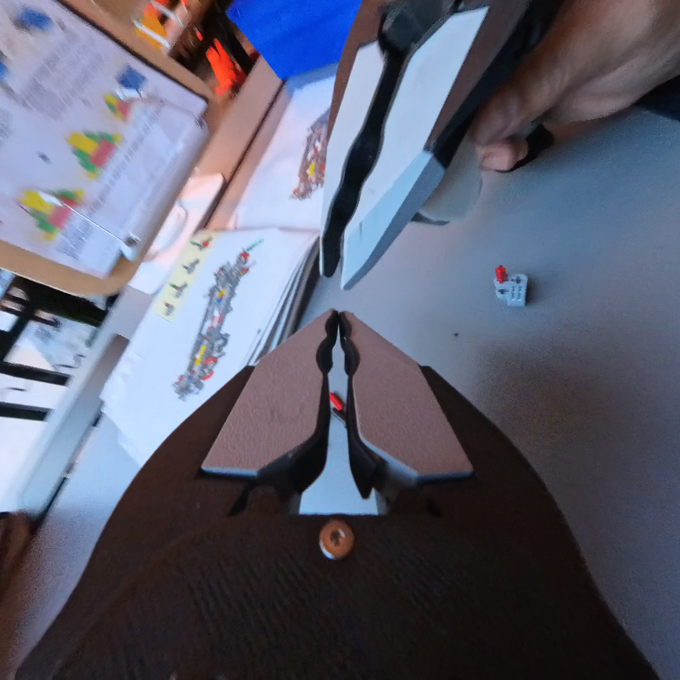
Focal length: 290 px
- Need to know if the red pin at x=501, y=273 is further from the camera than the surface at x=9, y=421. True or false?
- False.
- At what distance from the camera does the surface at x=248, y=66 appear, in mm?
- About 1936 mm.
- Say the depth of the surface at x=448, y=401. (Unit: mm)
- About 83 mm.
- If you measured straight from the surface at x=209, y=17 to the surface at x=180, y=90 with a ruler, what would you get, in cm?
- About 198.6 cm.
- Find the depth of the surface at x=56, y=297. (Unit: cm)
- About 148.9 cm.
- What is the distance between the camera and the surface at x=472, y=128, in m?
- About 0.115 m.
